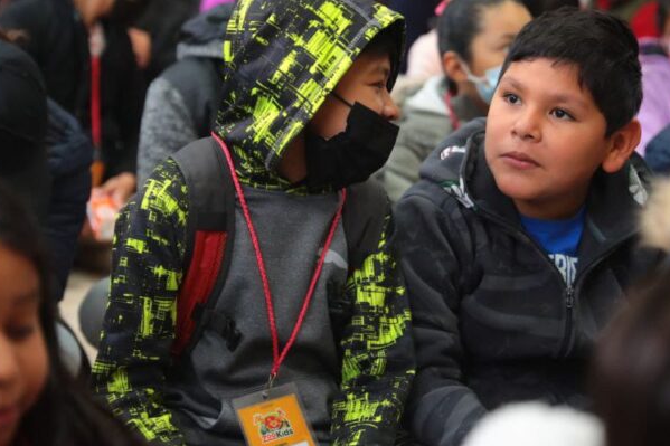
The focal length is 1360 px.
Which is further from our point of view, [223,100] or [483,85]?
[483,85]

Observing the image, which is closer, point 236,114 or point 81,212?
point 236,114

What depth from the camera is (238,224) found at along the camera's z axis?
2.16 metres

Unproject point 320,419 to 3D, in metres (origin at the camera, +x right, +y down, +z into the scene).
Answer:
(-0.02, 0.32, 2.21)

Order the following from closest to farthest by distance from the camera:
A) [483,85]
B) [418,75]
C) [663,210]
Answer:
[663,210] < [483,85] < [418,75]

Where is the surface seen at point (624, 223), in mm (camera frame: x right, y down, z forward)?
(494, 0, 2318)

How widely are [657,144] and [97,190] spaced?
1758mm

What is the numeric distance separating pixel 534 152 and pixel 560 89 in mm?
124

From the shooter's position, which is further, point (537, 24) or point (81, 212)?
point (81, 212)

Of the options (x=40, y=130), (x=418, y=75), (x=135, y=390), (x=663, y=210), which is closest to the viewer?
(x=663, y=210)

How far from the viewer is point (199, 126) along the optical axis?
3271 millimetres

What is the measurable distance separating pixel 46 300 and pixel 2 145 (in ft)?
4.00

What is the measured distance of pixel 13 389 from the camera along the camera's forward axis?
4.66 feet

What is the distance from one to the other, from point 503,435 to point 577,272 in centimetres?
112

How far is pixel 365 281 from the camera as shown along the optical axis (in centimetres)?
222

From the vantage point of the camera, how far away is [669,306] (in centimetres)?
112

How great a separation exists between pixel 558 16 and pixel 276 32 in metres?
0.52

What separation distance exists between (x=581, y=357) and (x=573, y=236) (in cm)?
21

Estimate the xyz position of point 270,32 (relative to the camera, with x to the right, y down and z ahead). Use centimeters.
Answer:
(-10, -30, 218)

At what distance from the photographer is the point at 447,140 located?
251cm

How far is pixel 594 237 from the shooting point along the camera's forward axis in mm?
2320

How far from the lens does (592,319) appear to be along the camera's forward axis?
90.6 inches

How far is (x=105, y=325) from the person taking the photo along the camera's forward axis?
81.9 inches
